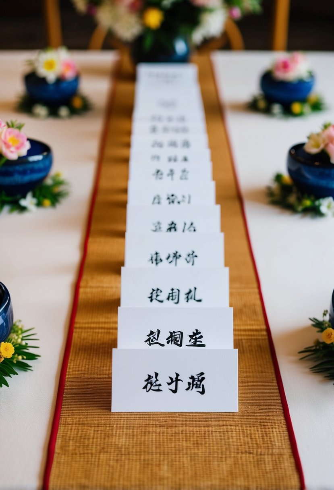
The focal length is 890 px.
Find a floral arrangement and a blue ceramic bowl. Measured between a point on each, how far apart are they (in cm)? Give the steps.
Floral arrangement: pixel (291, 67), depth ≈ 124.4 cm
Blue ceramic bowl: pixel (50, 90), depth ≈ 126.3 cm
Gap across the image ≈ 34.1 cm
Depth gap = 126.3 − 124.4 = 1.9 cm
Distance = √(gap across the image² + depth gap²) = √(34.1² + 1.9²) = 34.2 cm
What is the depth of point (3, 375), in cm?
82.3
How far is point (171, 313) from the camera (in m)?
0.816
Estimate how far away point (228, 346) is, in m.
0.811
